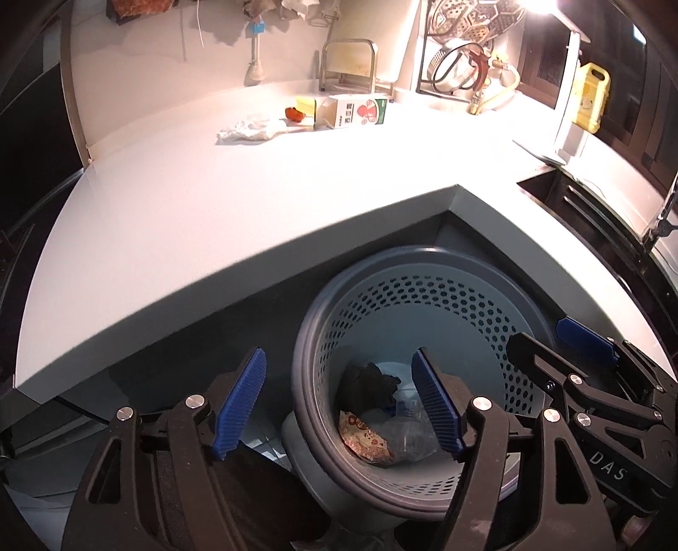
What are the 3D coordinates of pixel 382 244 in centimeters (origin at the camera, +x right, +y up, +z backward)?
(4.4, 4.0, -25.8)

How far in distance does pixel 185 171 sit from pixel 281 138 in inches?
5.27

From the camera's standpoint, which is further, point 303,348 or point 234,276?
point 303,348

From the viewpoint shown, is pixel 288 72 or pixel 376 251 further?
pixel 288 72

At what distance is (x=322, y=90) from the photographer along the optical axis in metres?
0.600

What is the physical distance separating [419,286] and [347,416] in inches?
8.69

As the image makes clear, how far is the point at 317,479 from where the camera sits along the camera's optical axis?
12.56 inches

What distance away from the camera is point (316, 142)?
294 mm

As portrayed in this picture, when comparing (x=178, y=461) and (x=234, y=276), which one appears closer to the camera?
(x=178, y=461)

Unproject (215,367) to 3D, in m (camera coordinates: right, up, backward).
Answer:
(-0.125, -0.084, -0.231)

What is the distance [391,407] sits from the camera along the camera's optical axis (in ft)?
1.236

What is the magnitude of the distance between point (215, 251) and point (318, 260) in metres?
0.080

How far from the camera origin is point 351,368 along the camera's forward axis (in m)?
0.385

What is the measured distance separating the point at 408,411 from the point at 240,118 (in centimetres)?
59.5

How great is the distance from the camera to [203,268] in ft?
0.497

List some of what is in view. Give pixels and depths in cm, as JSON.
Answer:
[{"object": "crumpled tissue", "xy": [250, 129], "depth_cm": 30.0}, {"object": "grey perforated trash basket", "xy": [428, 296], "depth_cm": 31.9}, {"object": "white counter", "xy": [211, 203], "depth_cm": 19.9}, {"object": "milk carton", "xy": [358, 110], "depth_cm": 32.5}]

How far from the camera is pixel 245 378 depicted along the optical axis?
91 mm

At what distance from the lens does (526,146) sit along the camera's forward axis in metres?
0.421
